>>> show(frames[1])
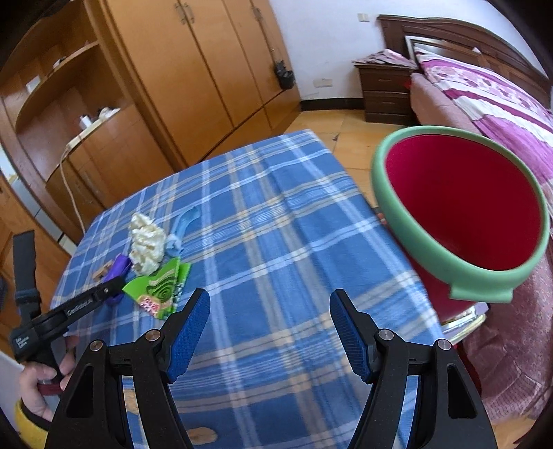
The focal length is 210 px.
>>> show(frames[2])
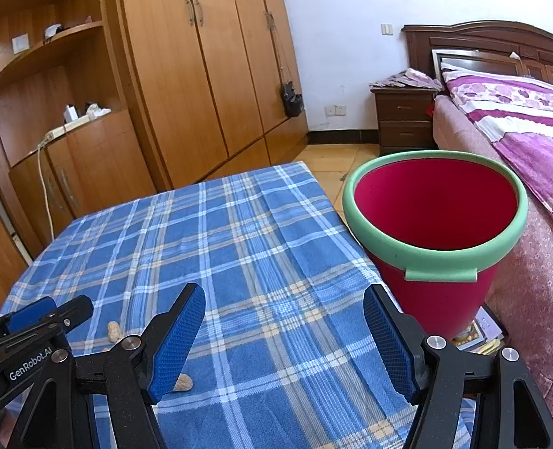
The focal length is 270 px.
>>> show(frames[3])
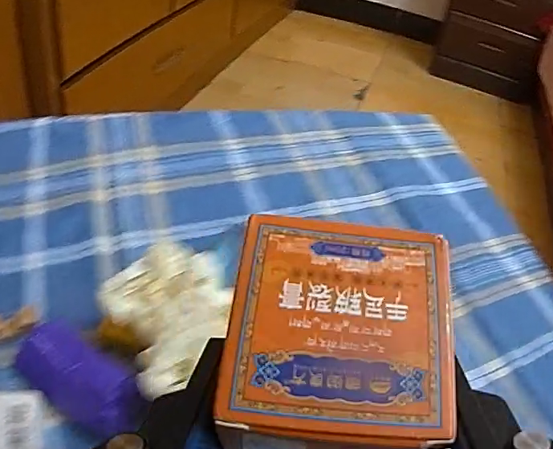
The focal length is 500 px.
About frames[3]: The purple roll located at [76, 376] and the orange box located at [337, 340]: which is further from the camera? My answer is the purple roll.
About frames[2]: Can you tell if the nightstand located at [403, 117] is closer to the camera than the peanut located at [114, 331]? No
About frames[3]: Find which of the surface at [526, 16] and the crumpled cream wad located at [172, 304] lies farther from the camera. The surface at [526, 16], by depth.
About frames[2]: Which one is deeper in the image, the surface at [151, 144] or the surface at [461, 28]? the surface at [461, 28]
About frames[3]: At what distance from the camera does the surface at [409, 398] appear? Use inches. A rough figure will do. It's about 3 inches away.
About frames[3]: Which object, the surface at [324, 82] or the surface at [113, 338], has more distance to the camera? The surface at [324, 82] sits farther back.
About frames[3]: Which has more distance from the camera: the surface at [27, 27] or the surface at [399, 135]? The more distant is the surface at [27, 27].
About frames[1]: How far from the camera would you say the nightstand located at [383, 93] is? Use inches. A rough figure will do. It's 47 inches away.
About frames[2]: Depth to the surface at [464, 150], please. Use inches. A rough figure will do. Approximately 32 inches.
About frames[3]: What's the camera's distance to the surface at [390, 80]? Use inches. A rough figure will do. The camera is 69 inches from the surface at [390, 80].
